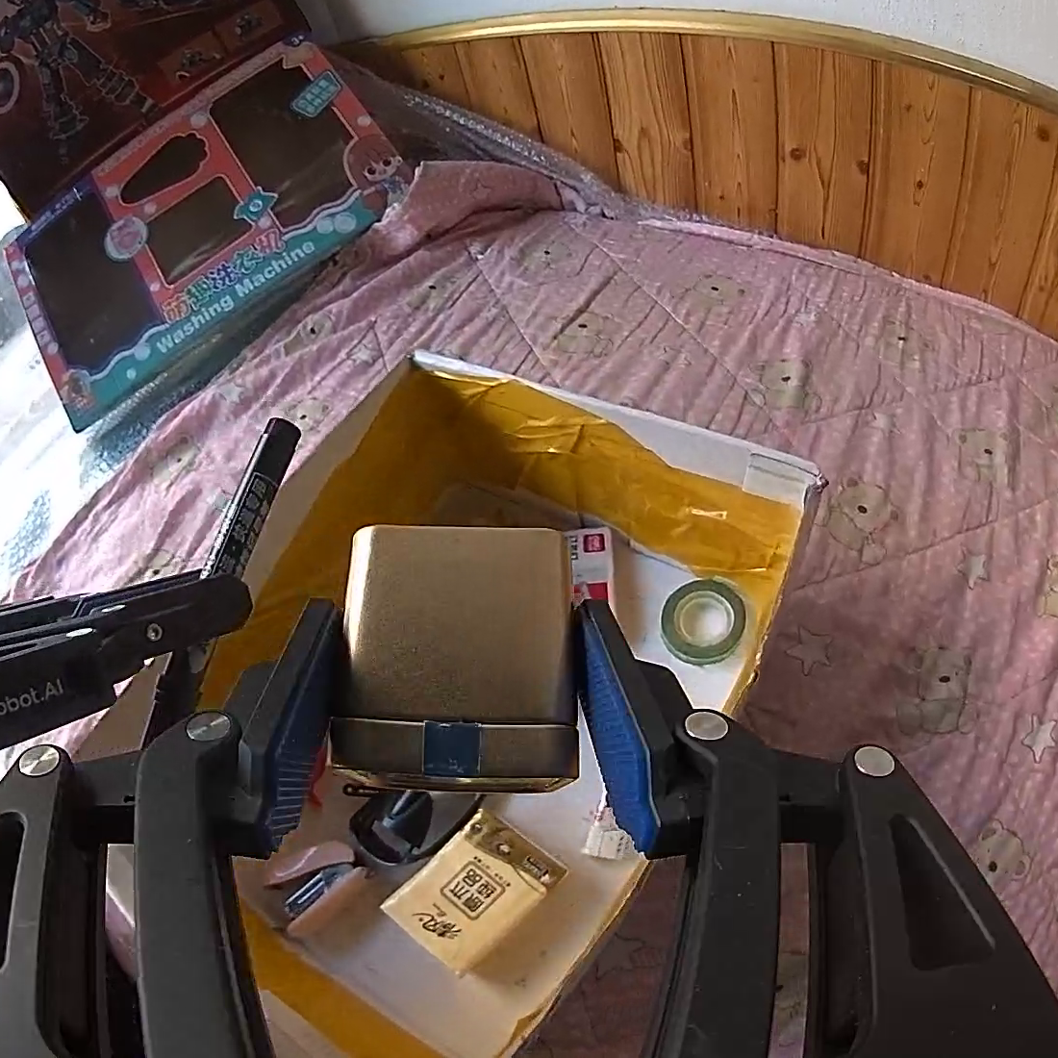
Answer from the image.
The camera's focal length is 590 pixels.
### How far off is the tissue pack at (471,891) from whoever took this picture? Use a full sentence.
Looking through the camera, the tissue pack at (471,891) is about 21.9 centimetres away.

### For the log: distance between the gold metal tin at (457,626) and the green tape roll at (704,614)? Use a full sentence.
The 3D distance between the gold metal tin at (457,626) and the green tape roll at (704,614) comes to 24.3 centimetres.

### Ignore everything else; how wide is the gold metal tin at (457,626)? Use a full sentence.
Width-wise, the gold metal tin at (457,626) comes in at 4.5 centimetres.

### Where along the depth axis is the green tape roll at (704,614), counting from the camera? Use a full sentence.
The green tape roll at (704,614) sits 30.2 centimetres from the camera.

### Estimate how far from the lens the gold metal tin at (457,626) is. Use a full sentence.
The picture puts the gold metal tin at (457,626) at a depth of 11.0 centimetres.

### What is the distance between the box at (774,472) and the tissue pack at (471,891), measured point to point? Use a full sentence.
The straight-line distance between the box at (774,472) and the tissue pack at (471,891) is 23.0 centimetres.

